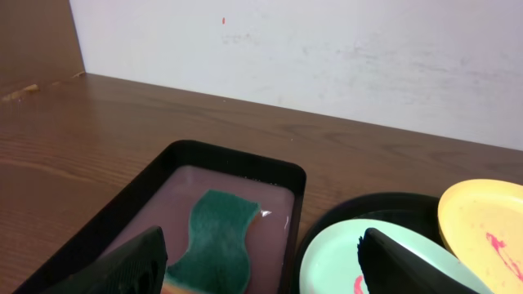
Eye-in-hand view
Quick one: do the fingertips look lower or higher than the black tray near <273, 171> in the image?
The fingertips are lower in the image.
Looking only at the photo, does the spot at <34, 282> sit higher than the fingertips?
No.
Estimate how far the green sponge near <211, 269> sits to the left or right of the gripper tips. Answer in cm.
Looks like 4.4 centimetres left.
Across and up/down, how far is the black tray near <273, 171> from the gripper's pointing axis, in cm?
Shift 1.4 centimetres right and 11.7 centimetres down.
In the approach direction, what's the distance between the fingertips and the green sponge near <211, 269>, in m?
I'd say 0.086 metres.
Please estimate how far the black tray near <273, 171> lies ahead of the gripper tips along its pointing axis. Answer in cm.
24.1 centimetres forward.
